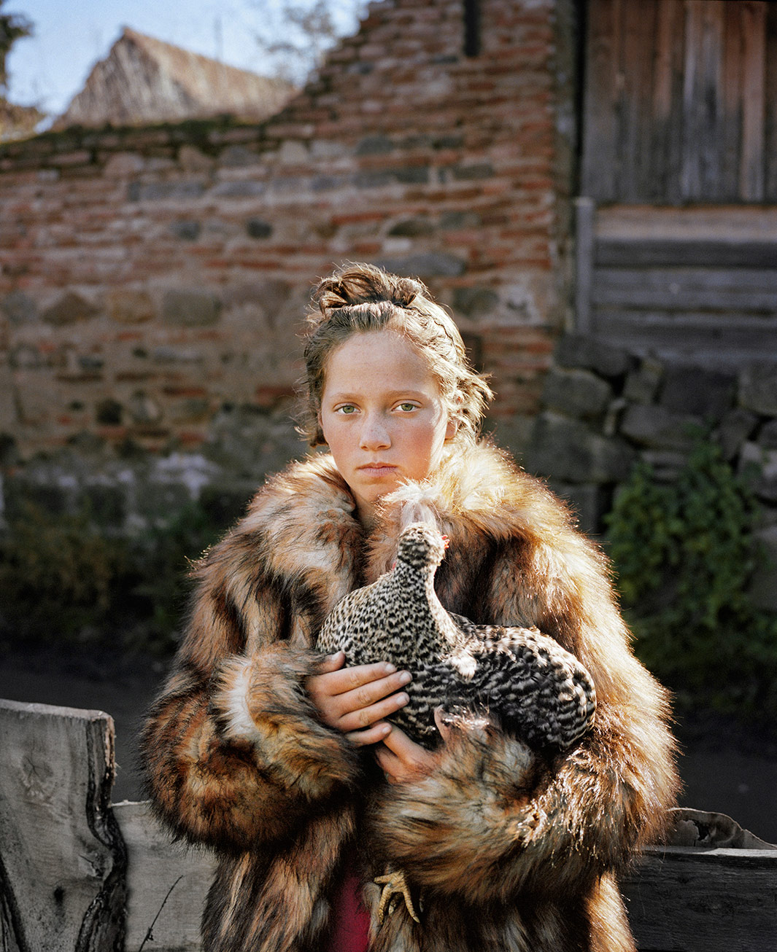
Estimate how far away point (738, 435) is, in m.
4.867
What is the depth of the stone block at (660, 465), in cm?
511.7
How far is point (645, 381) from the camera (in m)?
5.152
